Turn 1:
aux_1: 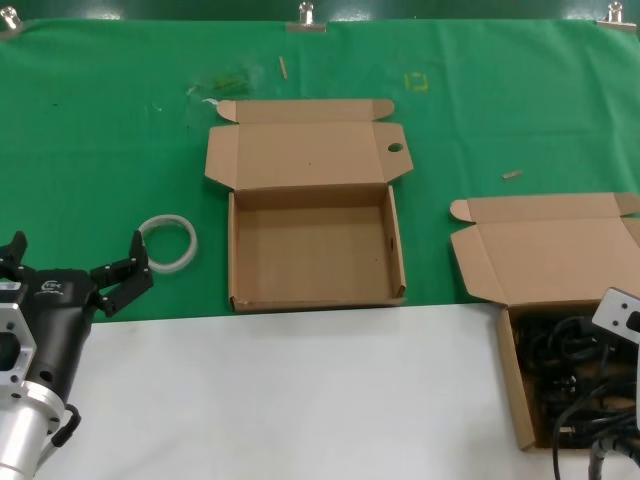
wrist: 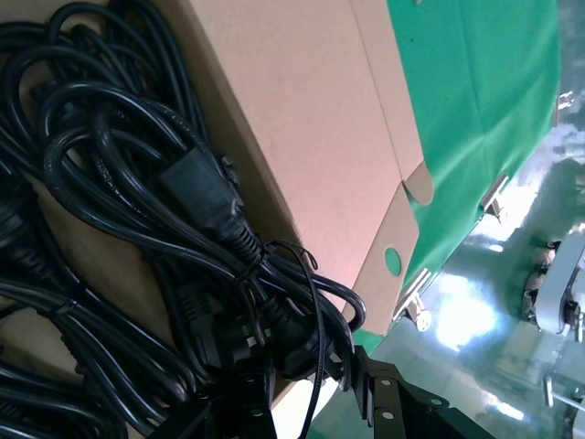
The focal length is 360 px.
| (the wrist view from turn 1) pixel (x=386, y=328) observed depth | 27.0 centimetres |
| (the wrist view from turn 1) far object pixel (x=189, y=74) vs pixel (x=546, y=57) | pixel (x=546, y=57) |
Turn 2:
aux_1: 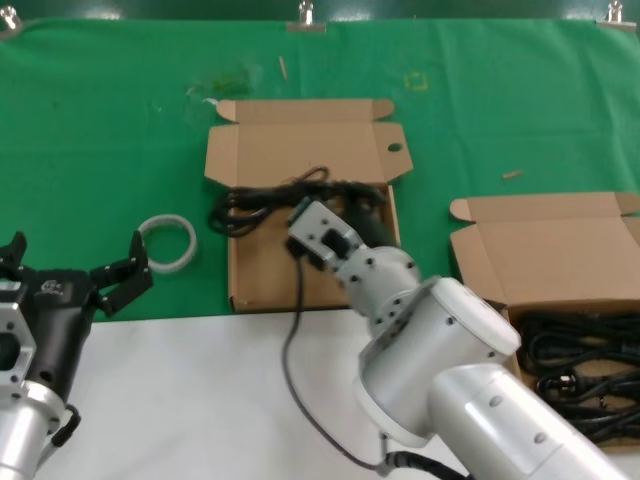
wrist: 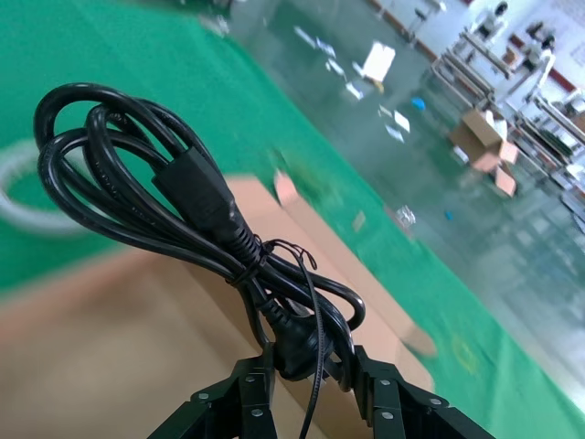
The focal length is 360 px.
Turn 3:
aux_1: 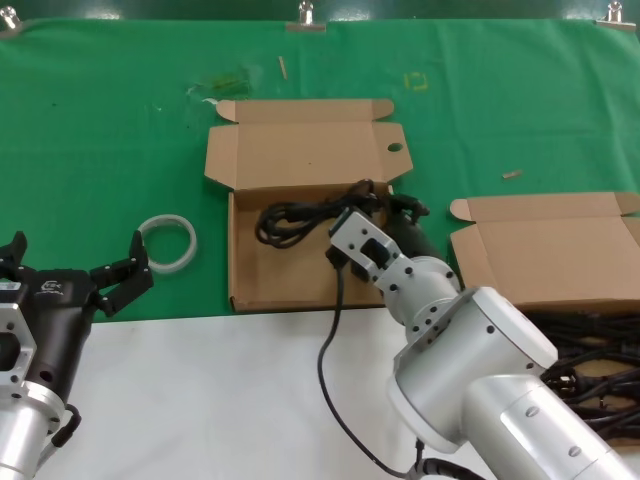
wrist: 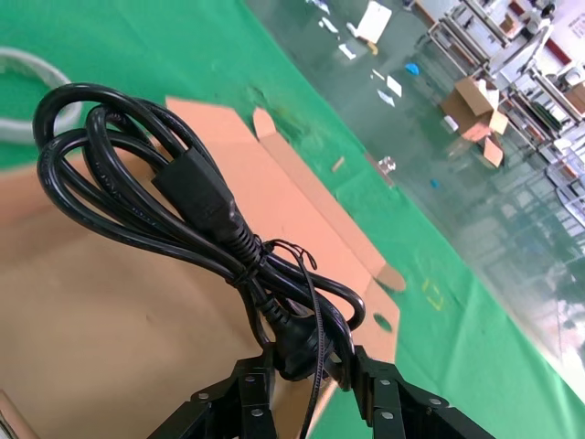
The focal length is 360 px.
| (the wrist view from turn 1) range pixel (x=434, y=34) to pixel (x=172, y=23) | 29.5 centimetres |
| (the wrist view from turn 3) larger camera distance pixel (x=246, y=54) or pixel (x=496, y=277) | pixel (x=496, y=277) |
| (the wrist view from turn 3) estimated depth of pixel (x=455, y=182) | 344.2 centimetres |
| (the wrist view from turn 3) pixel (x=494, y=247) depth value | 315.3 centimetres |
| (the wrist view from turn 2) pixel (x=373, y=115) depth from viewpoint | 360.1 centimetres |
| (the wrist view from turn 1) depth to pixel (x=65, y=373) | 18.0 centimetres |
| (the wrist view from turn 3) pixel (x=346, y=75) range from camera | 325.0 centimetres |
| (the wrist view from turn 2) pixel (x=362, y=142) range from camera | 303.6 centimetres |
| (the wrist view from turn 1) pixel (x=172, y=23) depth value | 17.0 centimetres |
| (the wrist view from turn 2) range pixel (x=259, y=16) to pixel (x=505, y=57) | 458.0 centimetres |
